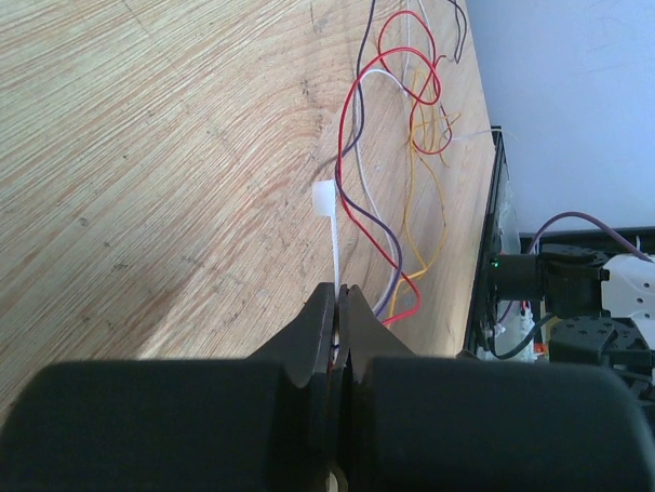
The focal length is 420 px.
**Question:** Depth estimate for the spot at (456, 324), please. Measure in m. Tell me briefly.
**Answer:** From the viewpoint of this photo, the spot at (456, 324) is 0.456 meters away.

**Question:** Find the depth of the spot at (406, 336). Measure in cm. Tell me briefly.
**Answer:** Measured from the camera, the spot at (406, 336) is 32.9 centimeters away.

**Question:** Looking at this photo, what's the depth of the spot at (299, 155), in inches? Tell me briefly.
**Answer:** Seen from the camera, the spot at (299, 155) lies at a depth of 8.4 inches.

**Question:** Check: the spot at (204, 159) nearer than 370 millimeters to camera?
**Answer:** yes

